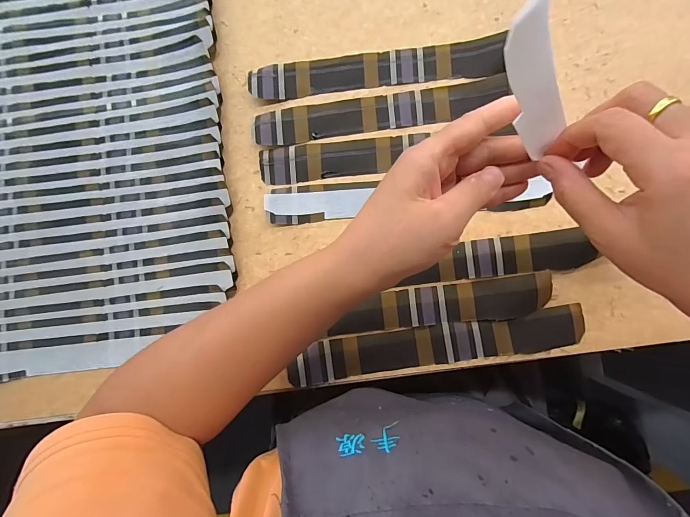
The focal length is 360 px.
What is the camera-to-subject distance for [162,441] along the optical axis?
8.47 inches

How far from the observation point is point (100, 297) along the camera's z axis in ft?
1.148

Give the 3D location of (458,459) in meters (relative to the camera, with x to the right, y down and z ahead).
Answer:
(0.066, 0.117, 0.209)

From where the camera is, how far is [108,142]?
0.359 m

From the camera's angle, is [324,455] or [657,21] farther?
[657,21]

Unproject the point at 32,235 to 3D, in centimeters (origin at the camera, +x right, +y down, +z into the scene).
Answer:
(-31.4, -2.3, 36.1)

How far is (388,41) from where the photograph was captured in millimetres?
346

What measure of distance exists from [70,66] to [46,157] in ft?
0.314

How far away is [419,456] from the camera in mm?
210

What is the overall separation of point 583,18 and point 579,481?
0.378 metres

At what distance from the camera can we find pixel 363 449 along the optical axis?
21.1 cm

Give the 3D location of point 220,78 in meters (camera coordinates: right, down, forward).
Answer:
(-0.122, -0.176, 0.351)

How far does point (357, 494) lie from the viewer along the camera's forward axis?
0.187 meters

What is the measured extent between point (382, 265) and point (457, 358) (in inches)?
6.95

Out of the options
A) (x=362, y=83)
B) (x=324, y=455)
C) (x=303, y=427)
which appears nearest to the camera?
(x=324, y=455)

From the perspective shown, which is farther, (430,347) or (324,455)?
(430,347)

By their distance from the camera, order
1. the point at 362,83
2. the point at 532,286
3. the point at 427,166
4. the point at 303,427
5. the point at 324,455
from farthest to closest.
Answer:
the point at 362,83, the point at 532,286, the point at 303,427, the point at 324,455, the point at 427,166

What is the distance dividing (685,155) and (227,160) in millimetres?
333

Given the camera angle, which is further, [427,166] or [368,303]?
[368,303]

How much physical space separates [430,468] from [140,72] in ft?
1.414

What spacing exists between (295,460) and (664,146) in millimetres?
242

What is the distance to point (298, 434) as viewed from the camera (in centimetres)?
23.0

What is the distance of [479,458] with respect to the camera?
210 millimetres
